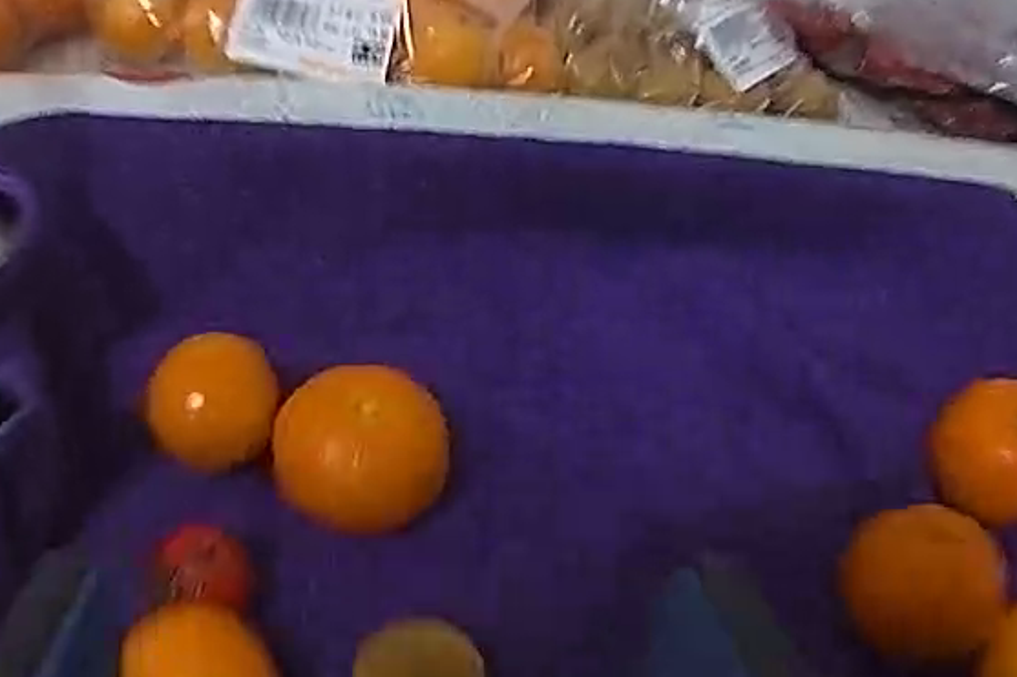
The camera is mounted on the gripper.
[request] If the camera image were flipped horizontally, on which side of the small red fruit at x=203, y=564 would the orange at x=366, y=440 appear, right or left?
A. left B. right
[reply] A
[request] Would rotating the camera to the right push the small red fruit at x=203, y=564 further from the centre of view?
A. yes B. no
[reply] A
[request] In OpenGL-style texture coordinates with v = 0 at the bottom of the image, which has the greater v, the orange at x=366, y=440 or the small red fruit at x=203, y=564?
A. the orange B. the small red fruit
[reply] A
